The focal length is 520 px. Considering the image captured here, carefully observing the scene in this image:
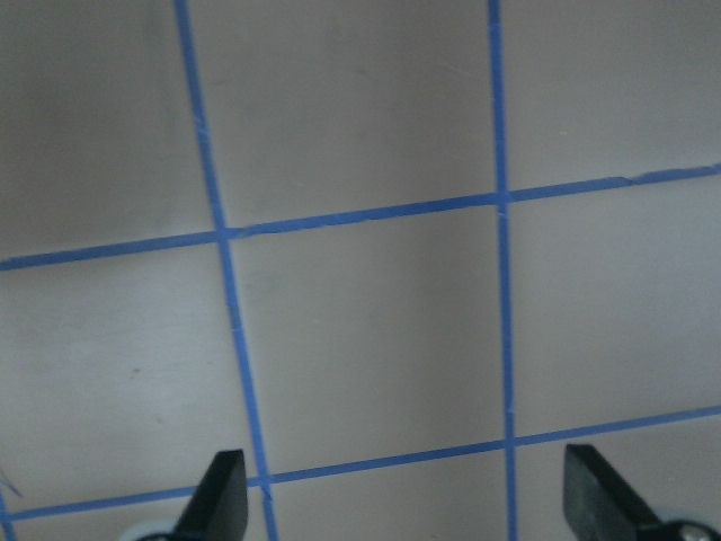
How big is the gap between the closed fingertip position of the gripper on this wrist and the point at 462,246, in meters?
0.312

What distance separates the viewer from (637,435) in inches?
20.31

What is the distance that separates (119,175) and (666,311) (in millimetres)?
495

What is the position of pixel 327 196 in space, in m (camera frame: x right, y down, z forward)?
(-0.033, -0.059, 0.434)

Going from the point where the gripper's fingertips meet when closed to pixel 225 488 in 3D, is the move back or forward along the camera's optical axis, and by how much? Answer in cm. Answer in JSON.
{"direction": "back", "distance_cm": 3.5}

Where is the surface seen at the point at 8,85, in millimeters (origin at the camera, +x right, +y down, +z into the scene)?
(-274, -139, 394)

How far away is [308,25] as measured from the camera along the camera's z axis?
1.310 feet

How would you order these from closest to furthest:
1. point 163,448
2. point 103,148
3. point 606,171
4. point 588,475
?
point 588,475, point 103,148, point 606,171, point 163,448

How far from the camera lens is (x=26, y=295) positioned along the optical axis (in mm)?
436

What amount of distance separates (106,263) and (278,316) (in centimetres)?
14.9

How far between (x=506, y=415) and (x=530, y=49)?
12.88 inches

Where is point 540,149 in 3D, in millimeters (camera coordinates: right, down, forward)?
(145, -99, 437)

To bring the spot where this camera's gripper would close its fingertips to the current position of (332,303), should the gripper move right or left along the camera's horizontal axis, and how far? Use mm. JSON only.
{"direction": "left", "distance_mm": 41}

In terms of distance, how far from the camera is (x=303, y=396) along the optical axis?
478 millimetres

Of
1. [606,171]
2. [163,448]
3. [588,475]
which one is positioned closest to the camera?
[588,475]

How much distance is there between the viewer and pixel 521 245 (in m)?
0.457

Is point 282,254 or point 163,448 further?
point 163,448

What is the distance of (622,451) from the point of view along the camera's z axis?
0.519 meters

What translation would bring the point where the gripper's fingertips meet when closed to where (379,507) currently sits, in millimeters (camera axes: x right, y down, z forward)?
(1, 178, 355)

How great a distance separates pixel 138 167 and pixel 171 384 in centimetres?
19.2

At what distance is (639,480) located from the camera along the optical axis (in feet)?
1.739

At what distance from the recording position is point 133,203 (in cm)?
42.3

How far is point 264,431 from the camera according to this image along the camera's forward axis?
484 millimetres

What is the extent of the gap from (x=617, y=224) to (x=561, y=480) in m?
0.262

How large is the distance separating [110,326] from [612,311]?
44.8 centimetres

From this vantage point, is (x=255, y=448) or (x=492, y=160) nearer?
(x=492, y=160)

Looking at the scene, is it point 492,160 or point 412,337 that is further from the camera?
point 412,337
